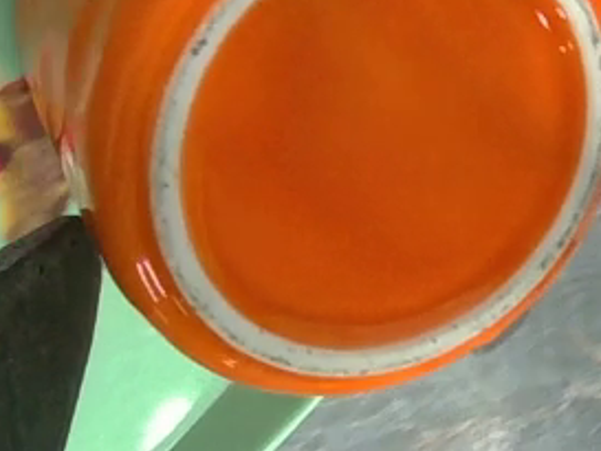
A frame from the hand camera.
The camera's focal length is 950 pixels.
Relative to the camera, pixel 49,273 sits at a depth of 13.1 centimeters.
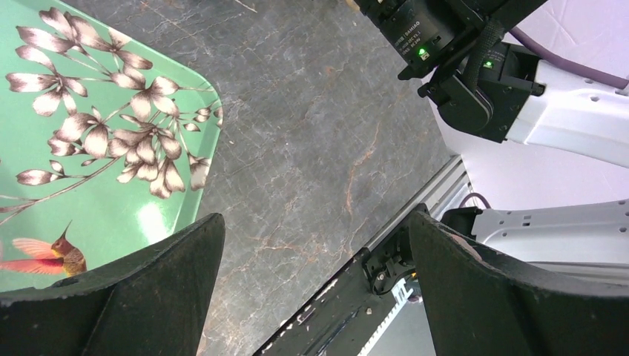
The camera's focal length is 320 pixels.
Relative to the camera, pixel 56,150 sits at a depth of 26.8 centimeters.
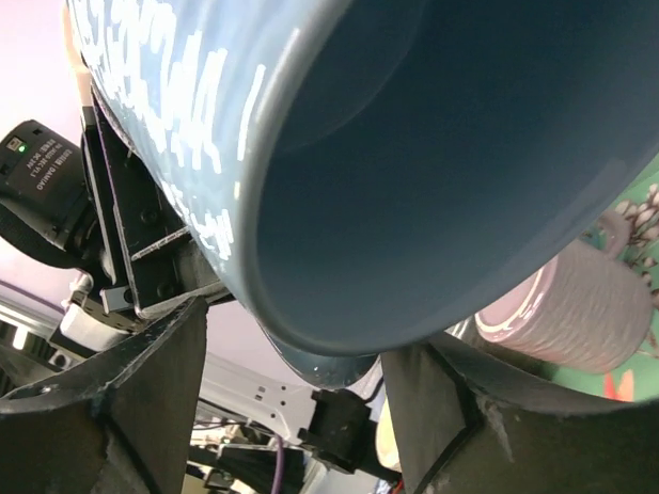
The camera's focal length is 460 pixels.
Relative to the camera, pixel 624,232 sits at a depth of 38.0 centimeters.
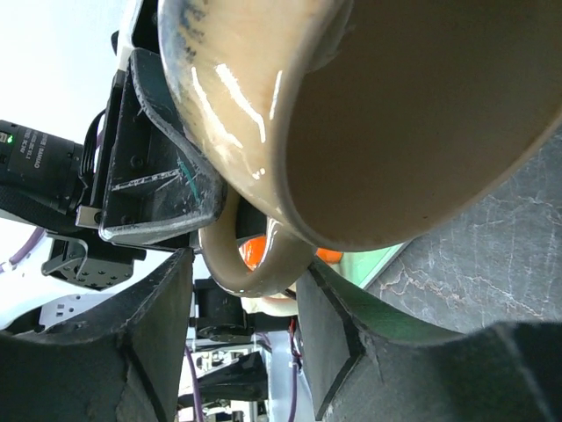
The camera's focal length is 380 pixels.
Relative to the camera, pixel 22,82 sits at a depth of 67.3 centimeters.
